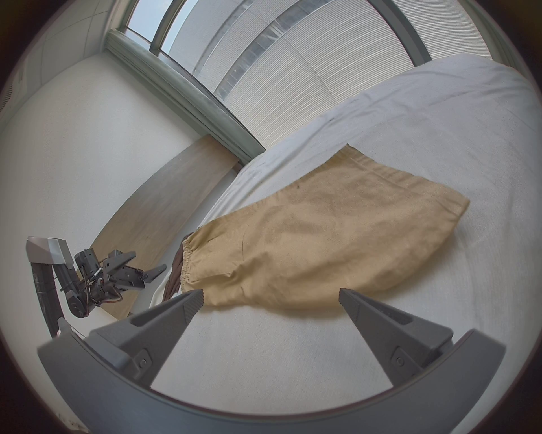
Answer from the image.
Prompt: Using depth, how far is the spot at 287,353 from the spot at 262,158, in centimetres?
Response: Roughly 103.1 cm.

Prompt: Quick one: the spot at 205,263 or the spot at 261,162, which is farther out from the camera?
Response: The spot at 261,162 is the farther one.

Prompt: I need the actual distance from the spot at 384,247 to the spot at 252,248, not the on-screen one. In centimetres, please.
Response: Approximately 19.6 cm.

Prompt: How far does the spot at 289,308 sit from the spot at 205,263, in centimetres?
Response: My estimate is 20.5 cm.

Prompt: Checking: how far is the spot at 252,248 from my camera right now, in centimetres?
Response: 25.0 cm.

Prompt: Say which is nearer to the lens: the spot at 289,308 or the spot at 287,353.
Response: The spot at 287,353 is the nearer one.

Prompt: What is the distance between the camera and the spot at 262,158, in centimetres?
Response: It's about 98.5 cm away.

Prompt: Find the distance between the spot at 384,247 and the camera. In centimetres, please.
Response: 10.9 cm, roughly.

